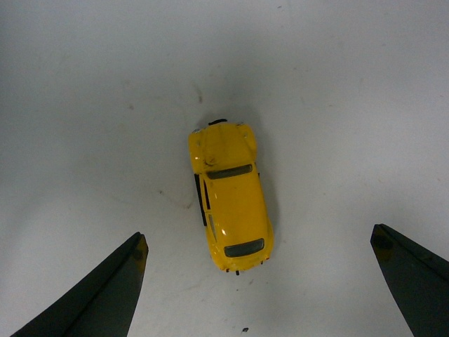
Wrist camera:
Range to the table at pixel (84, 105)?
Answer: Approximately 20.0 cm.
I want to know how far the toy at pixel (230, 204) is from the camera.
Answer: About 16.7 cm from the camera.
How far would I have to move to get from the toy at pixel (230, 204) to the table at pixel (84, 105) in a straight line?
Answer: Roughly 12.9 cm.
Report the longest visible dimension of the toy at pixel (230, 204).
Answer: Probably 10.0 cm.
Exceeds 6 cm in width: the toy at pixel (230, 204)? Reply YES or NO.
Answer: NO
